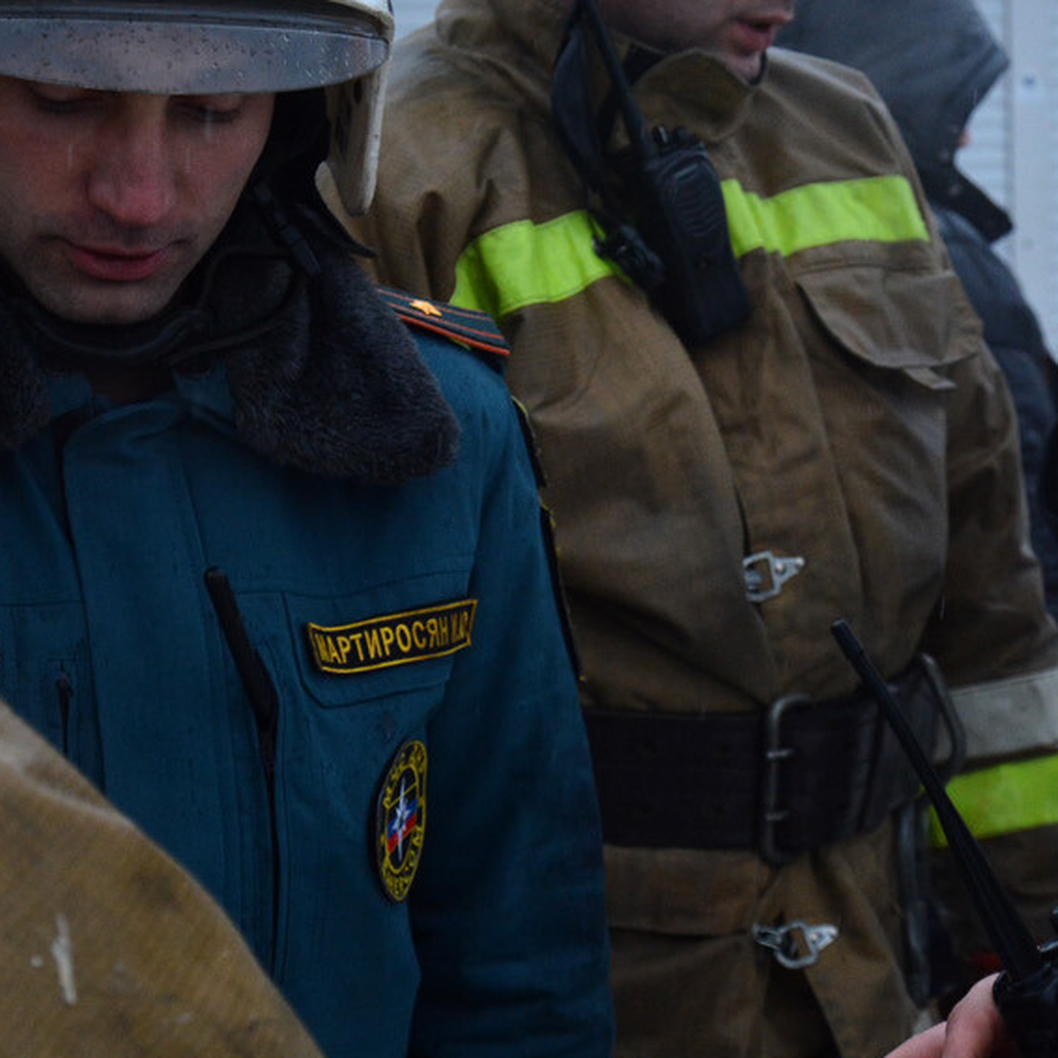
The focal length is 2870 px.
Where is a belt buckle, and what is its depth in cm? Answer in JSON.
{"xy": [774, 778], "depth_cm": 152.7}
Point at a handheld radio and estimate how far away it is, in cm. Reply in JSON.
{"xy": [1043, 974], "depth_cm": 114.9}
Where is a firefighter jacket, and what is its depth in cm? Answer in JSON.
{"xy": [746, 528], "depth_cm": 153.8}
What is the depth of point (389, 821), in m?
1.20
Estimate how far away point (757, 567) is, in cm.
153.3
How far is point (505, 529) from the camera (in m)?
1.27
